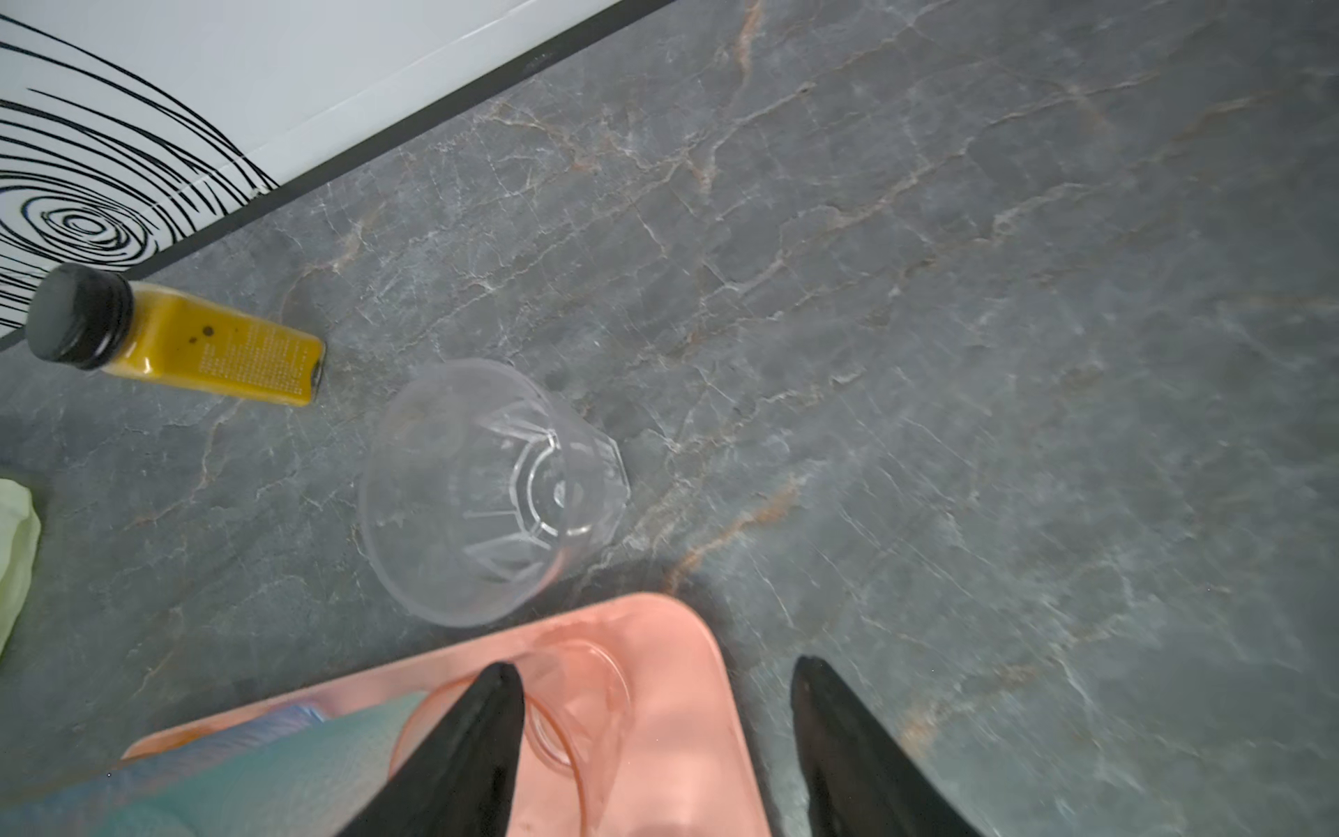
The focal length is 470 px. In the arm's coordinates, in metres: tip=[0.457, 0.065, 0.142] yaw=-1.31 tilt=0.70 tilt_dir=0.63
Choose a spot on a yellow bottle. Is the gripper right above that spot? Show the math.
Yellow bottle: at (146, 333)
Where the gripper would land: (730, 581)
Offset right in the picture ≈ -0.252 m
Offset up in the picture ≈ 0.108 m
Picture right, in the arm's axes = (cos(yaw), sin(yaw)) = (cos(-1.31), sin(-1.31)) = (0.258, -0.966)
Picture up, in the arm's axes = (-sin(yaw), cos(yaw)) = (0.966, 0.258)
Move = offset right × picture right + offset up × picture up = -0.252 × (0.258, -0.966) + 0.108 × (0.966, 0.258) = (0.039, 0.271) m
Target = tip + move = (0.457, 0.065) + (0.039, 0.271) = (0.496, 0.336) m
Length of the move = √(0.039² + 0.271²) = 0.274 m
Lined up (within 0.02 m)? 0.274 ≥ 0.02, so no
